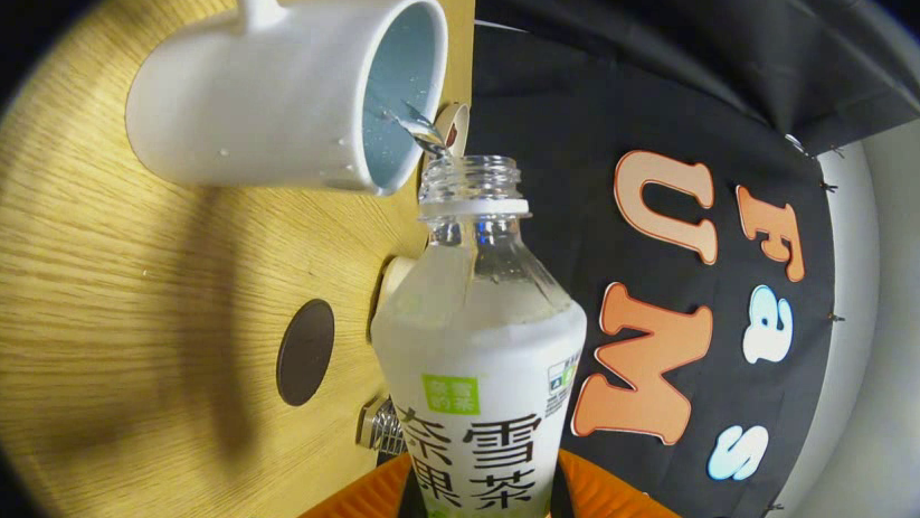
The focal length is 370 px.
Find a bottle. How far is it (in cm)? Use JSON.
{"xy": [477, 326], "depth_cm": 7.8}
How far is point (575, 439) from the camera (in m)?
0.67
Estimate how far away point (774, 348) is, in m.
0.77
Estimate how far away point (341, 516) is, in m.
0.09
